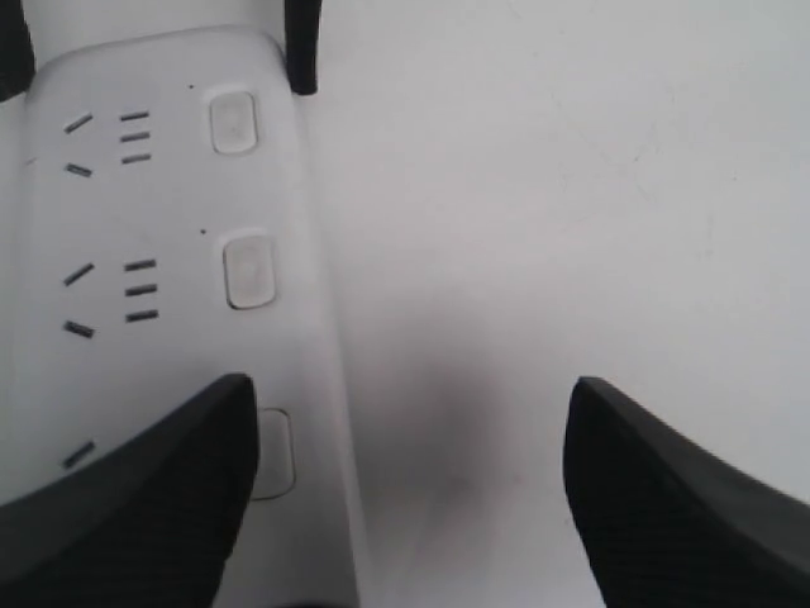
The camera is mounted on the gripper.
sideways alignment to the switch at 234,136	Left: 4 cm.
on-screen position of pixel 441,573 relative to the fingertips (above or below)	Below.
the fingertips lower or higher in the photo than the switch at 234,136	Lower.
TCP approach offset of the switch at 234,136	6 cm.
